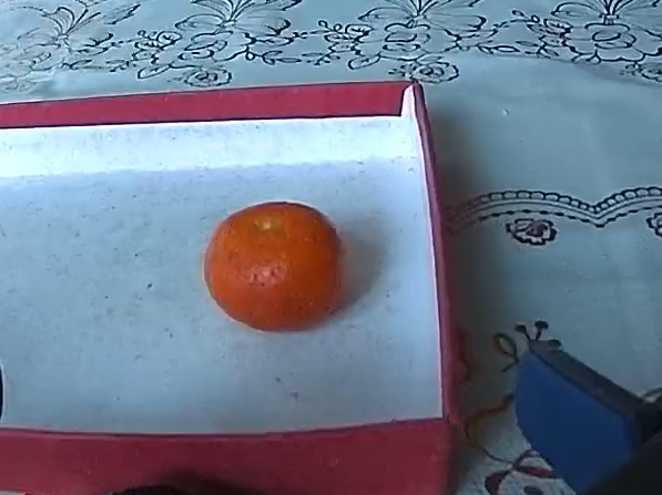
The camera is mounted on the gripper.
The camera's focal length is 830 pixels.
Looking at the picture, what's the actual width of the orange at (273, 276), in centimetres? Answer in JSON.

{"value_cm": 4}

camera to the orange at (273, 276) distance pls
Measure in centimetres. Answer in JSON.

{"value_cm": 24}

